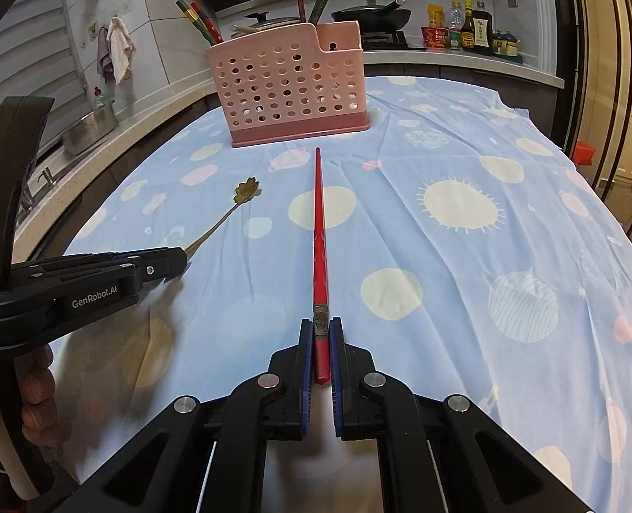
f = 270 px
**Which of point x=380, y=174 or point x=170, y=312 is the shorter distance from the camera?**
point x=170, y=312

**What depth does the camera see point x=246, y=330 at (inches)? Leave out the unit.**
5.4

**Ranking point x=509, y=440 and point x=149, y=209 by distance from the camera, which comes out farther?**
point x=149, y=209

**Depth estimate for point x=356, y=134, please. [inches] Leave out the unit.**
11.5

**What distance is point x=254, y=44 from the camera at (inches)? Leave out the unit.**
8.9

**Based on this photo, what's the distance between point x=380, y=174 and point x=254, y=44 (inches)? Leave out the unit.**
8.1

